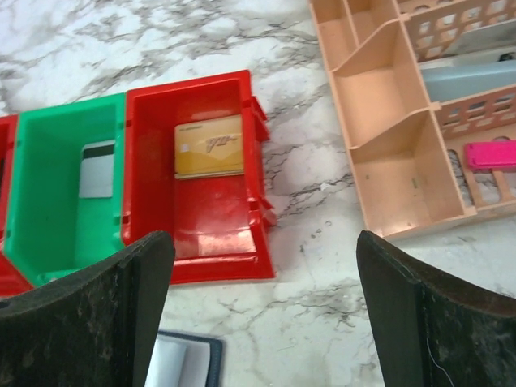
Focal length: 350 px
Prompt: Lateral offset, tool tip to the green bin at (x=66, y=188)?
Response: About 23 centimeters to the left.

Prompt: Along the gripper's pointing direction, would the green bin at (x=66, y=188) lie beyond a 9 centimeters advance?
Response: yes

